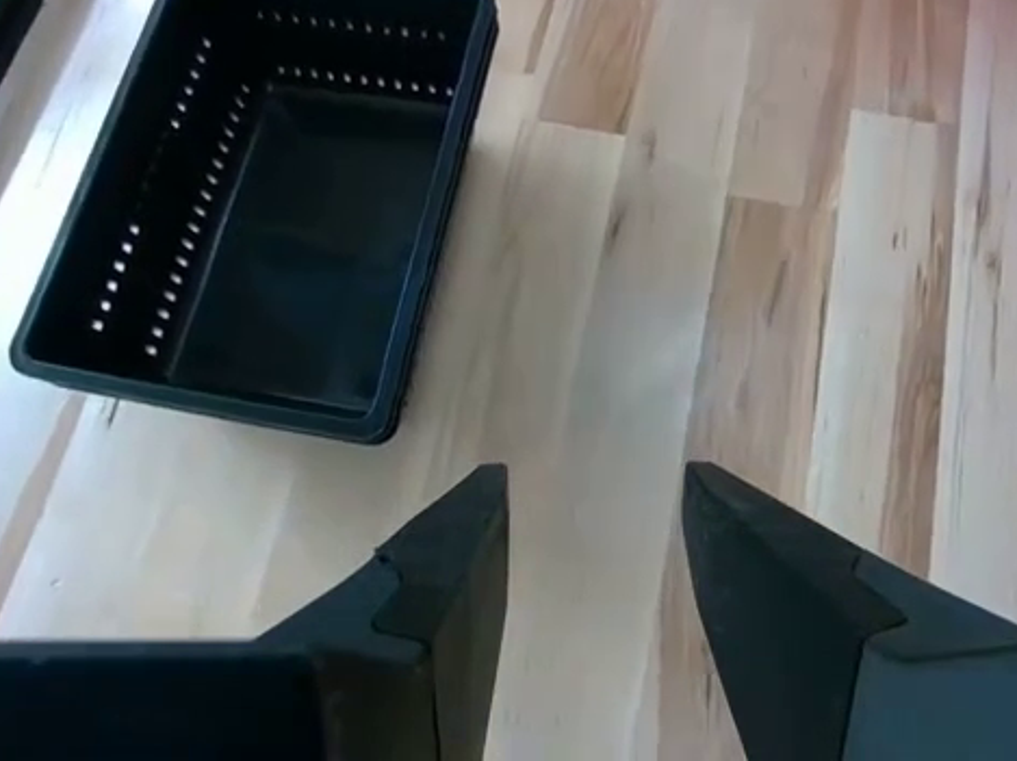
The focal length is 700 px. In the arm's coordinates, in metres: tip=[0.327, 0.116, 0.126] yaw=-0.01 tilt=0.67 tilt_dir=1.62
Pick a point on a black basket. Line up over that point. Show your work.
Black basket: at (265, 209)
Spot straight below the gripper: (594, 562)
Offset right in the picture ≈ -0.127 m
Offset up in the picture ≈ 0.136 m
Picture right, in the arm's axes = (cos(yaw), sin(yaw)) = (cos(-0.01), sin(-0.01)) = (1.000, -0.010)
Picture up, in the arm's axes = (-sin(yaw), cos(yaw)) = (0.010, 1.000)
Move = offset right × picture right + offset up × picture up = -0.127 × (1.000, -0.010) + 0.136 × (0.010, 1.000) = (-0.126, 0.137) m
Target = tip + move = (0.327, 0.116) + (-0.126, 0.137) = (0.201, 0.253) m
Length of the move = √((-0.126)² + 0.137²) = 0.186 m
Already lined up (within 0.02 m)? 0.186 ≥ 0.02, so no
